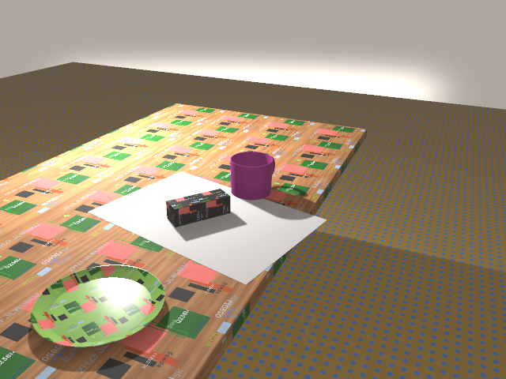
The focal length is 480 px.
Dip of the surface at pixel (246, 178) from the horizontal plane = 89°
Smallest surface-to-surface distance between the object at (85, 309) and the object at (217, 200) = 0.158m
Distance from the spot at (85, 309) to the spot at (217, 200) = 0.341m
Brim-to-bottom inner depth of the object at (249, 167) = 0.071m
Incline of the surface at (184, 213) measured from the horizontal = 90°
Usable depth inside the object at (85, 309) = 0.011m
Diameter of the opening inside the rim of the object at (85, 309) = 0.182m
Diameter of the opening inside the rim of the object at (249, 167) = 0.089m
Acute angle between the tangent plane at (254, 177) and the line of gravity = 1°
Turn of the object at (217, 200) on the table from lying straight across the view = 31°
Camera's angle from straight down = 65°
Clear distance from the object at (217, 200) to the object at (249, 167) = 0.050m
